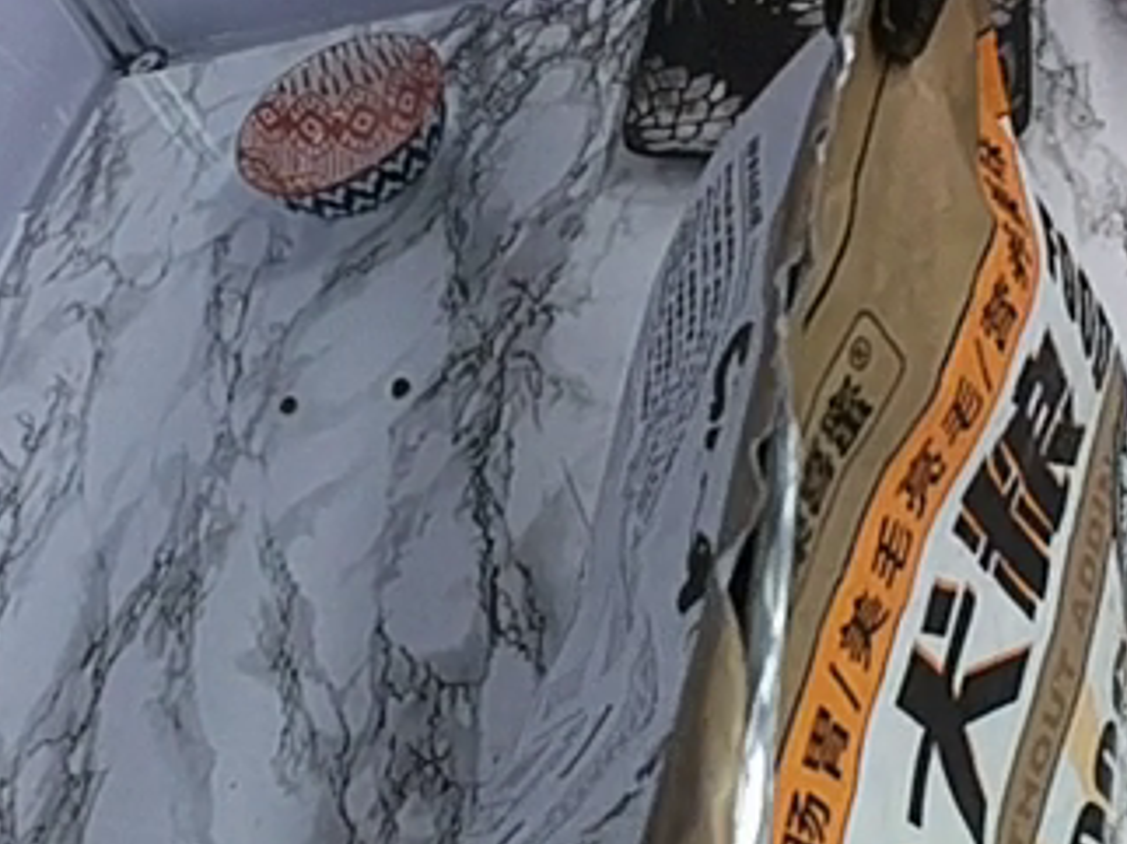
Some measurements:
> What's the red-patterned small bowl's width?
11.8 centimeters
